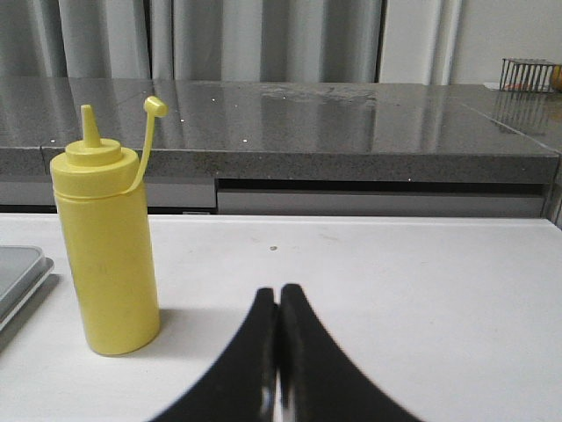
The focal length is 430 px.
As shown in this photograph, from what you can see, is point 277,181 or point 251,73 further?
point 251,73

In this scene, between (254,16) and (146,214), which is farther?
(254,16)

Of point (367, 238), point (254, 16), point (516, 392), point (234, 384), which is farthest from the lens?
point (254, 16)

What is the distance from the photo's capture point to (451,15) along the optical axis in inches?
41.89

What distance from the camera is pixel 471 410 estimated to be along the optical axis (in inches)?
12.46

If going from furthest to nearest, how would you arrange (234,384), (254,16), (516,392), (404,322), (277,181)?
(254,16)
(277,181)
(404,322)
(516,392)
(234,384)

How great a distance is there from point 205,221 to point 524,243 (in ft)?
1.350

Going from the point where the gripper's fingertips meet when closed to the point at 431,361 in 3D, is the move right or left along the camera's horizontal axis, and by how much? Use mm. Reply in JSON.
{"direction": "right", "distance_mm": 124}

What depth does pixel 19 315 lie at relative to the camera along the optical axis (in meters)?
0.406

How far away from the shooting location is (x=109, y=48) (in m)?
1.122

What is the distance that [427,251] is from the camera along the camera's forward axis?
523mm

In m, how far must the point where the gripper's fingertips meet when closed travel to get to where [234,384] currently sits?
0.047

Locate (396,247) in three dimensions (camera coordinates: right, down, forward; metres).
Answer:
(0.145, 0.057, 0.532)

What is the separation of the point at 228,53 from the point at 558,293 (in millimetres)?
962

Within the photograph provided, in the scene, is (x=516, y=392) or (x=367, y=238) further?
(x=367, y=238)

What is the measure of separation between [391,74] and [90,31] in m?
0.781

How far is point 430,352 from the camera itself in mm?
369

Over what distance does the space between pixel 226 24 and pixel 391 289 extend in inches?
36.09

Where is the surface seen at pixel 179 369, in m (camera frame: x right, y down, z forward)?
(-0.079, 0.135, 0.347)

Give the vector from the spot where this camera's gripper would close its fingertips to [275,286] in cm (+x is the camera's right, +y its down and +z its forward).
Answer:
(-0.6, 5.8, 33.8)

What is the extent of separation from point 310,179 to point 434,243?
0.613 feet

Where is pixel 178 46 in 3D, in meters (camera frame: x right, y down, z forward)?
(-0.252, -0.391, 1.101)

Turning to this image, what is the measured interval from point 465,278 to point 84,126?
402 mm

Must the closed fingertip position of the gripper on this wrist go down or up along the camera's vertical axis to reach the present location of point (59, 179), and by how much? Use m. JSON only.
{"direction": "up", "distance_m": 0.046}

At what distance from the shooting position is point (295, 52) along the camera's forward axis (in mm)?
1164

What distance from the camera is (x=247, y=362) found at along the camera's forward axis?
77 mm

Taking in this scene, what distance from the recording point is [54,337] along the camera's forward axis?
379 millimetres
